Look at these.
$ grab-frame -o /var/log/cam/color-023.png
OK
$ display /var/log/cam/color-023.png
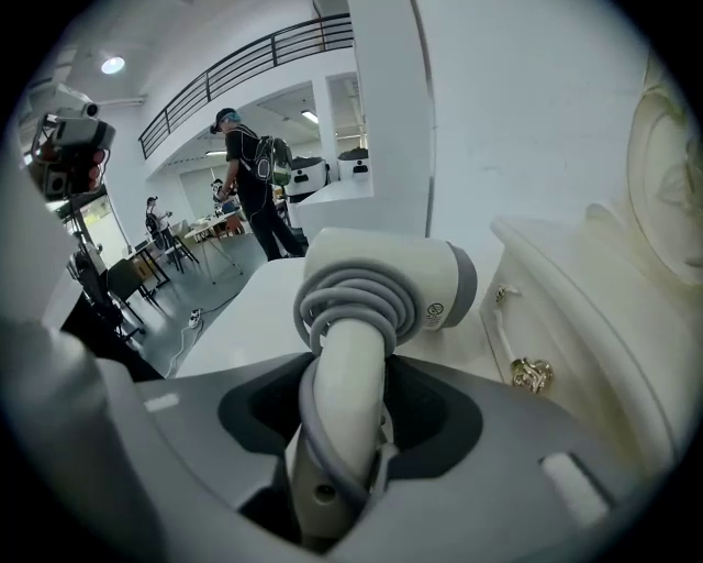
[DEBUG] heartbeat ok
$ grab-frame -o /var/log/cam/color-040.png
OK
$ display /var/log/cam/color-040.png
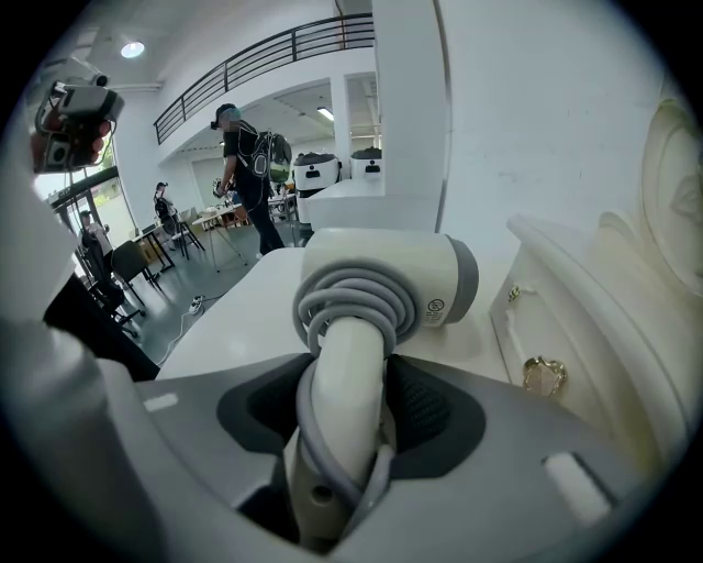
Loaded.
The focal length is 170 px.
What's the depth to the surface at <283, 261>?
About 10.0 in
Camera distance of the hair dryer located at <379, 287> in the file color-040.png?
About 3.6 in
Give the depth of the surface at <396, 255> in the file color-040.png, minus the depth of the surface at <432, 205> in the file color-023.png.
-22.6 in
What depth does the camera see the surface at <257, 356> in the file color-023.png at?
About 5.4 in
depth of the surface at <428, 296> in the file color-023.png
About 4.2 in
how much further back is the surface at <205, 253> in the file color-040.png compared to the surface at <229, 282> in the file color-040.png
About 29.0 in
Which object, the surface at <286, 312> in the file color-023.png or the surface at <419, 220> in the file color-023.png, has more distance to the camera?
The surface at <419, 220> in the file color-023.png
